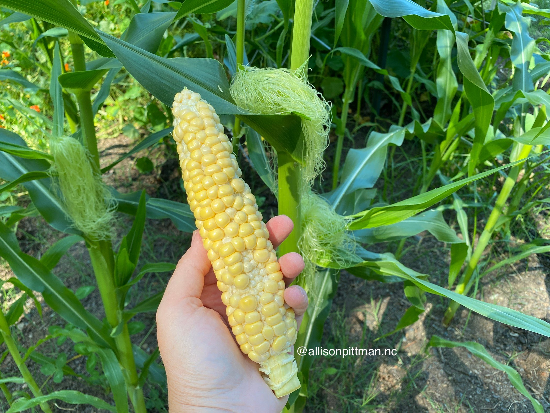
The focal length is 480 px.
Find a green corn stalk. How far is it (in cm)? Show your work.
Location: (487, 234)
Edge pixels: (444, 325), (527, 145)
Apparent size = √((527 - 444)² + (325 - 145)²) = 198 px
Real size ≈ 34.1 cm
Distance from the camera = focal length · real size / apparent size = 480 · 34.1 / 198 = 82.7 cm
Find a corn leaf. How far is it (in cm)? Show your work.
Location: (208, 90)
Edge pixels: (99, 33), (301, 139)
Apparent size = √((301 - 99)² + (139 - 33)²) = 228 px
Real size ≈ 22.3 cm
Distance from the camera = focal length · real size / apparent size = 480 · 22.3 / 228 = 46.9 cm
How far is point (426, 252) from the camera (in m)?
1.06
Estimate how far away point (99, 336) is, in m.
0.72
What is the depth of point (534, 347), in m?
0.86
